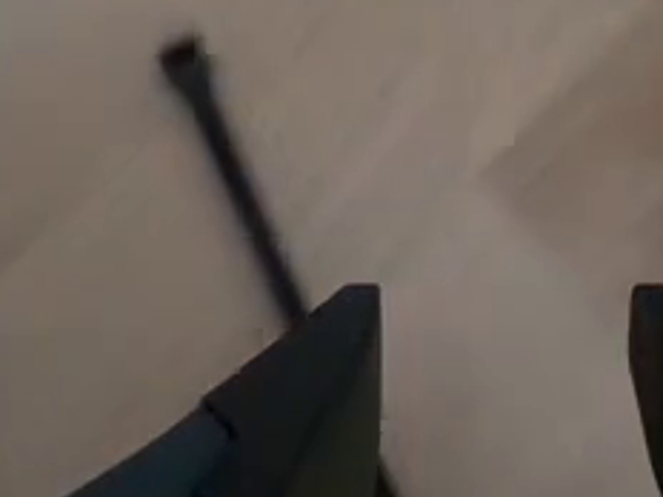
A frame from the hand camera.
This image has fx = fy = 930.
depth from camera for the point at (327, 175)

That's 15.2 cm.

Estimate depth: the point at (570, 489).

14.9 cm from the camera.

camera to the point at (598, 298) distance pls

Depth: 15.5 cm.

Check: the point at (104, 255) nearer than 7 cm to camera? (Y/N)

N

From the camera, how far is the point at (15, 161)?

Approximately 14.5 cm.

